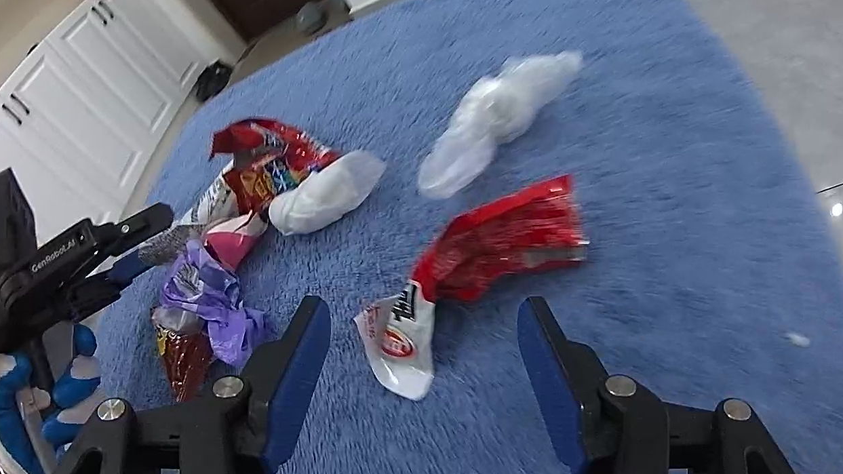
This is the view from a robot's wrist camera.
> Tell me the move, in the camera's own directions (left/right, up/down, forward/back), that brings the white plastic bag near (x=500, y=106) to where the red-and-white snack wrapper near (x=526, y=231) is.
0.1 cm right / 5.7 cm down / 4.3 cm back
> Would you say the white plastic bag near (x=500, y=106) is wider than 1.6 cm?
yes
